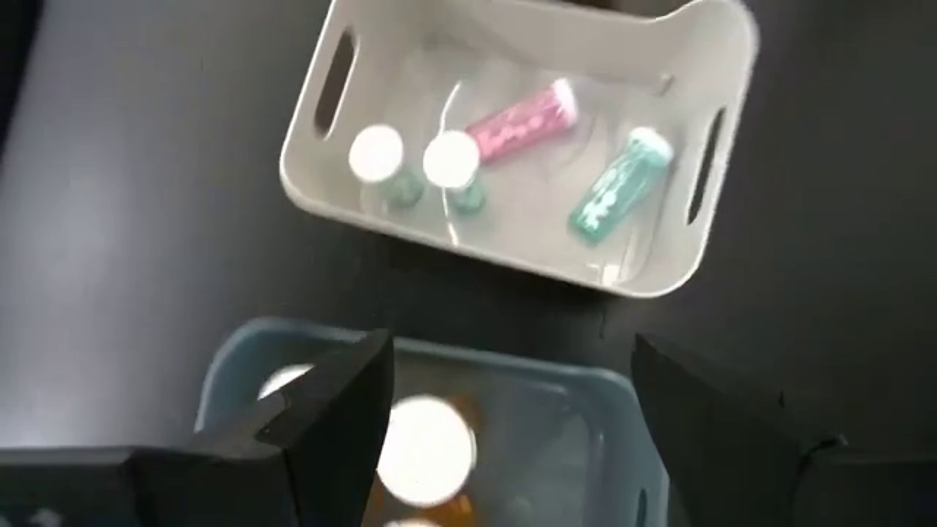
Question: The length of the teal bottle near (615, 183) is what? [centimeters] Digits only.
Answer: 7

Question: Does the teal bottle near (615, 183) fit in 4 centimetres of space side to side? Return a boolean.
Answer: true

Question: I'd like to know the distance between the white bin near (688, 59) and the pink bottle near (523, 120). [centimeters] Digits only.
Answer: 9

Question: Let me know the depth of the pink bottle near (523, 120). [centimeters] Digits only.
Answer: 27

